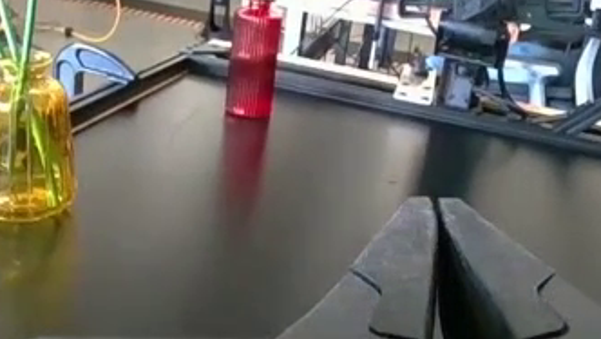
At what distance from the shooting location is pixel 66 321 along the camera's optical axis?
0.35 meters

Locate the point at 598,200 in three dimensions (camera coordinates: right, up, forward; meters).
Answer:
(0.308, -0.033, 0.573)

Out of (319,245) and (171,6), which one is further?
(171,6)

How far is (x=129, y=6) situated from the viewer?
189.35 inches

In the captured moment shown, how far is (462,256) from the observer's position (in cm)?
8.0

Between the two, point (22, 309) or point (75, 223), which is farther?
point (75, 223)

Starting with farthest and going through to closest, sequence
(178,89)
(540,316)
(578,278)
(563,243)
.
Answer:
1. (178,89)
2. (563,243)
3. (578,278)
4. (540,316)

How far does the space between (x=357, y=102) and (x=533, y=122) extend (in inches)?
9.01

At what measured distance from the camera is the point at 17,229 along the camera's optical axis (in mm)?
428

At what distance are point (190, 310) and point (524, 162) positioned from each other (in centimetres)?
43.2

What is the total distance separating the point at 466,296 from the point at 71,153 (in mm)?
415

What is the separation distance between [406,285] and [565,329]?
1.9cm

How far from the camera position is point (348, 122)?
2.283 feet

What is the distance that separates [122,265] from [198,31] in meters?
4.18

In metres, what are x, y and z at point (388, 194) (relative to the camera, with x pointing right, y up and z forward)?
(0.081, -0.023, 0.532)

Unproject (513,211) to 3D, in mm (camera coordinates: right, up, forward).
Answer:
(200, -39, 531)

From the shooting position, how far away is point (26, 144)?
0.41 meters

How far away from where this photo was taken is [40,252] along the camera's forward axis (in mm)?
405

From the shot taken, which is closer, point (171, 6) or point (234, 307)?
point (234, 307)

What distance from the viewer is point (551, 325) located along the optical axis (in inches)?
2.35

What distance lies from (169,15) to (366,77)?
4.20m

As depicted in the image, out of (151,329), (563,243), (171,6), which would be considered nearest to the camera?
(151,329)

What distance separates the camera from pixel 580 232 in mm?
503
